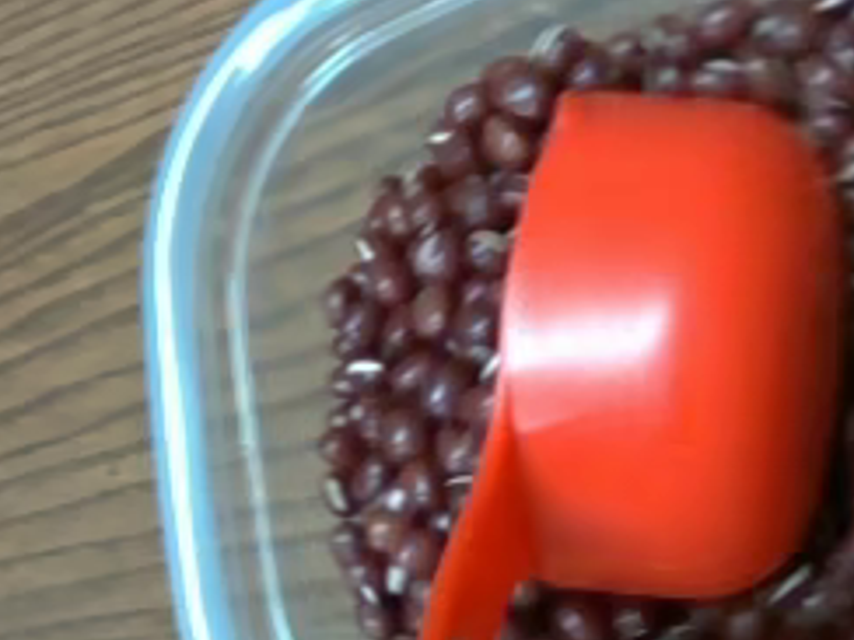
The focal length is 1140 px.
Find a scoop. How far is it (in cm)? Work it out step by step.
Location: (649, 484)
Endpoints: (497, 392), (823, 470)
Span in the image = √((823 - 497)² + (470 - 392)²) = 335 px
Actual span ≈ 3.8 cm
Depth = focal length · actual span / span in the image = 1140 · 3.8 / 335 = 12.9 cm
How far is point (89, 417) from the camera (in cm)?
25.4
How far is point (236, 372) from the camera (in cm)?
15.0
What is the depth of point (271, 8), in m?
0.139
